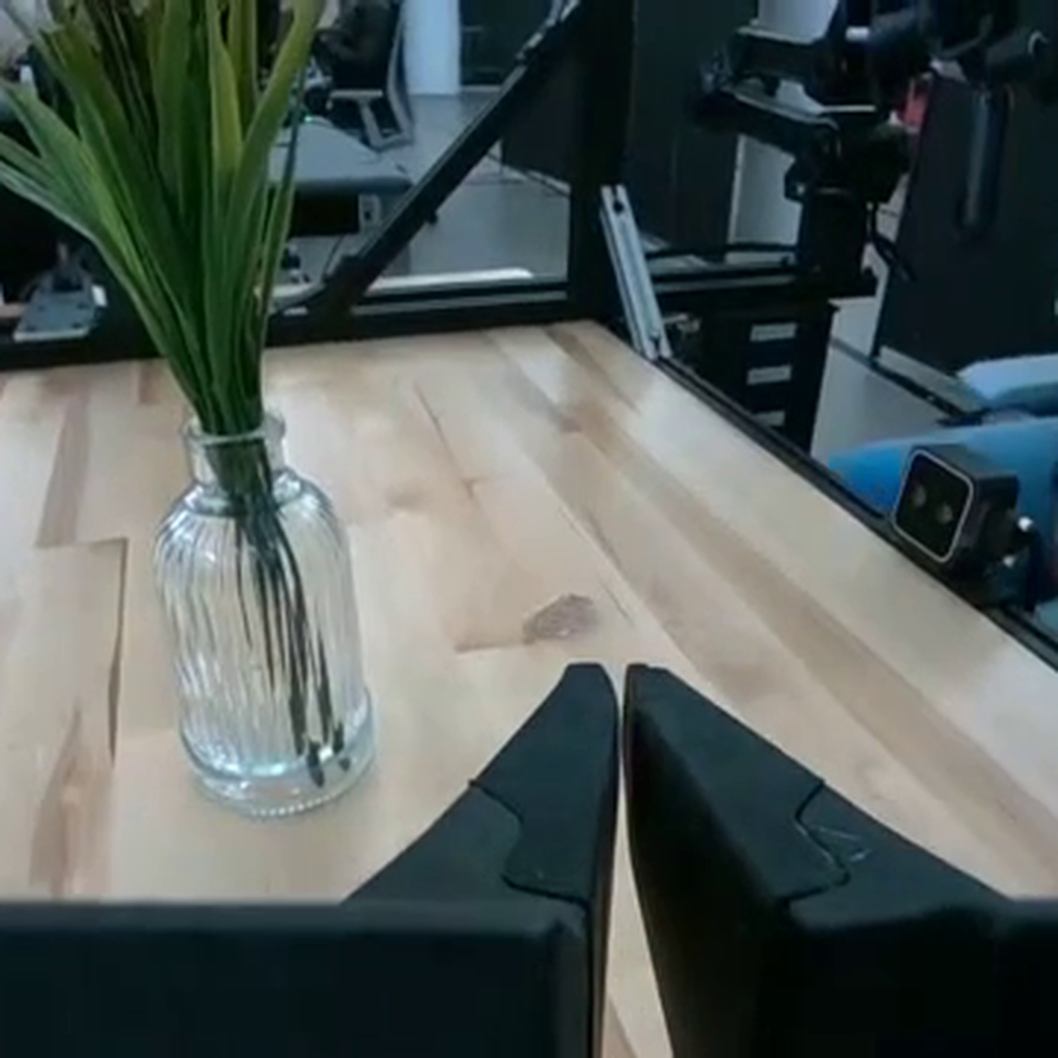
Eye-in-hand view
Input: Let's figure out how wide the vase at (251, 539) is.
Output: 56 mm
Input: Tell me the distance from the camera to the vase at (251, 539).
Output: 277 mm
